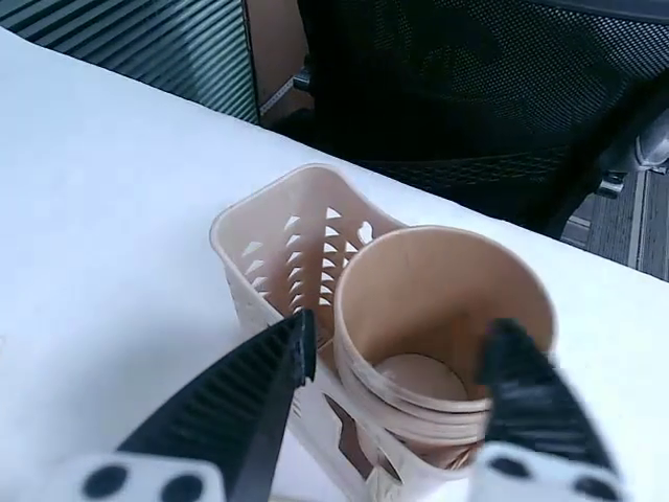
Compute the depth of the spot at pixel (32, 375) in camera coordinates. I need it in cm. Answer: Approximately 31.8 centimeters.
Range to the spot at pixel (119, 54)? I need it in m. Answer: The camera is 0.861 meters from the spot at pixel (119, 54).
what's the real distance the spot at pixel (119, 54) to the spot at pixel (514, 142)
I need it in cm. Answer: Roughly 71.5 centimeters.
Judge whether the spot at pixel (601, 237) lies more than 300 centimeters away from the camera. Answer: no
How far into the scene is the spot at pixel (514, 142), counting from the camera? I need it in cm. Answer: It's 57.2 centimeters away.
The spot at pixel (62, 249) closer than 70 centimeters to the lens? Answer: yes
